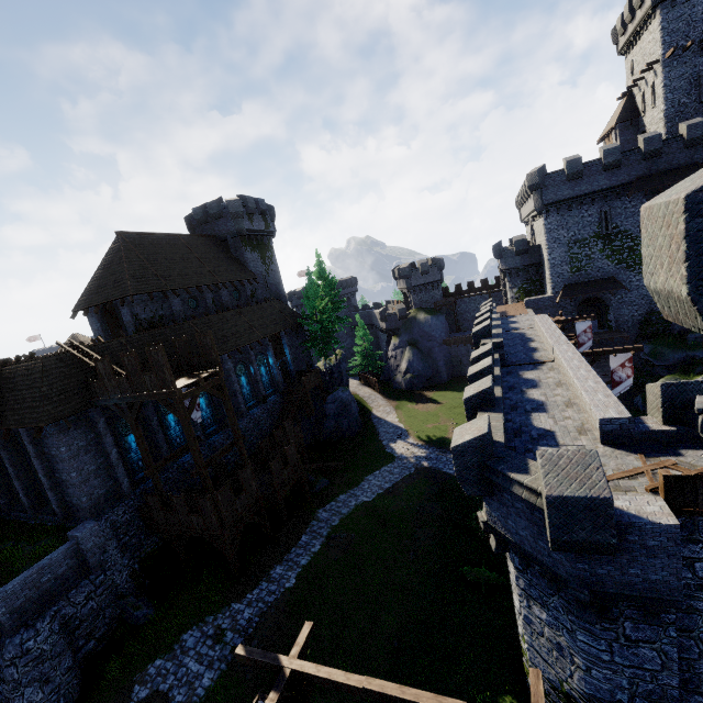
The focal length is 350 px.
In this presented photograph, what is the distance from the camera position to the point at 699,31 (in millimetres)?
32812

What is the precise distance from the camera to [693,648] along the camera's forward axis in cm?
956

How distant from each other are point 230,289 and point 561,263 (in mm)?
34566

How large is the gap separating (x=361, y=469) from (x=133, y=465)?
60.5 feet

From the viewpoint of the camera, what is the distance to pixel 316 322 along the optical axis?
3894 centimetres

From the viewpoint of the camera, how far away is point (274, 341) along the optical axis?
36.5 m

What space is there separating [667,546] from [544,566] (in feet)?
10.7

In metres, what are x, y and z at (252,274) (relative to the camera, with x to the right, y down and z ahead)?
(-11.05, -8.61, 39.06)

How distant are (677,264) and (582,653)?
1202 cm

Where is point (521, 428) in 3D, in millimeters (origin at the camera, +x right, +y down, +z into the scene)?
(7012, 3200, 14523)

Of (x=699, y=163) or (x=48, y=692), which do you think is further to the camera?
(x=699, y=163)

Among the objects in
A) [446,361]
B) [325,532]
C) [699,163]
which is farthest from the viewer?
[446,361]

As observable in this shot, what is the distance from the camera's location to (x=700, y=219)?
13.4 feet

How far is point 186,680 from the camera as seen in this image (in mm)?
14695

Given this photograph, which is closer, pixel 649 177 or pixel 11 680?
pixel 11 680

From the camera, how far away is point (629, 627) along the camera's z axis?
9523 millimetres

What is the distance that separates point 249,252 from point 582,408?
3536cm

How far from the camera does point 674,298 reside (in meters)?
4.72

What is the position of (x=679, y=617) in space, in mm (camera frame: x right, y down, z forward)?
(8840, 7181, 9477)

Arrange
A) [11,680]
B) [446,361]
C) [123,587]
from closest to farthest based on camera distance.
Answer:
[11,680] < [123,587] < [446,361]

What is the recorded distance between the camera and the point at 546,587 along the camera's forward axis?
11.0 meters

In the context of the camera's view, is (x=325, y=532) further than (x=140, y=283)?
No

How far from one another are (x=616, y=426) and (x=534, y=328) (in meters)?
19.5
